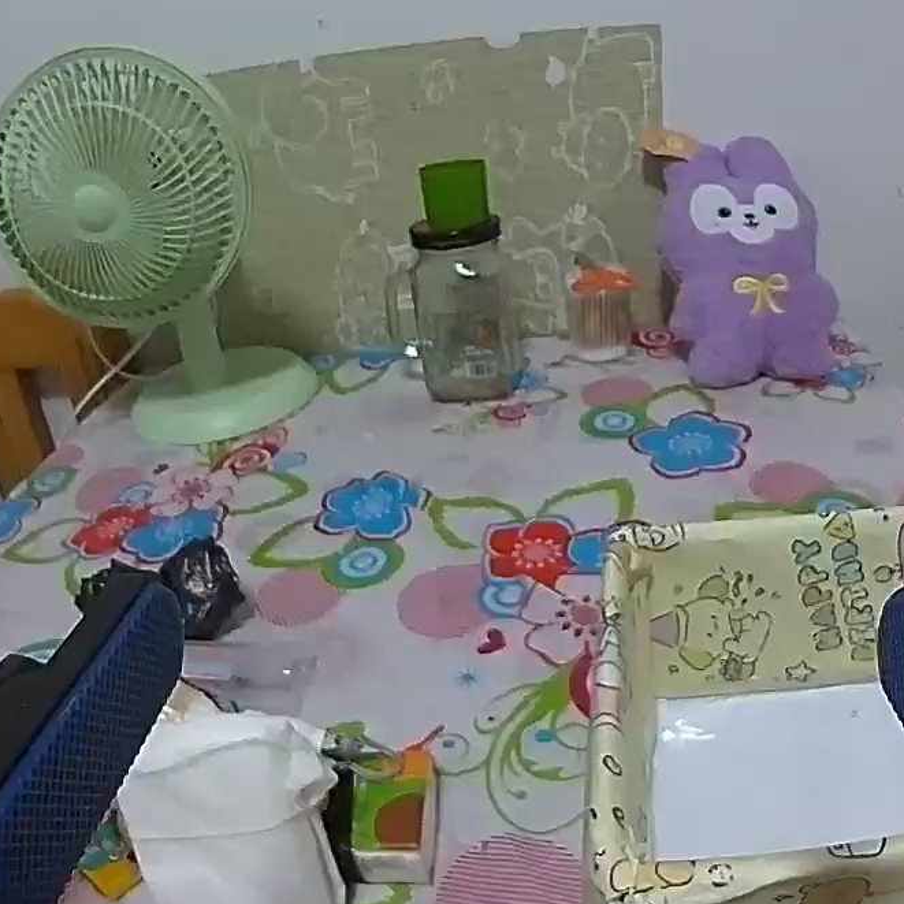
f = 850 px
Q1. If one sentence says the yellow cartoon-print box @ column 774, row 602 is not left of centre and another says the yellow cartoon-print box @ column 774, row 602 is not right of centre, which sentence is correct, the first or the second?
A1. the first

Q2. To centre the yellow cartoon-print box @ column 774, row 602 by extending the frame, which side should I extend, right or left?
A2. right

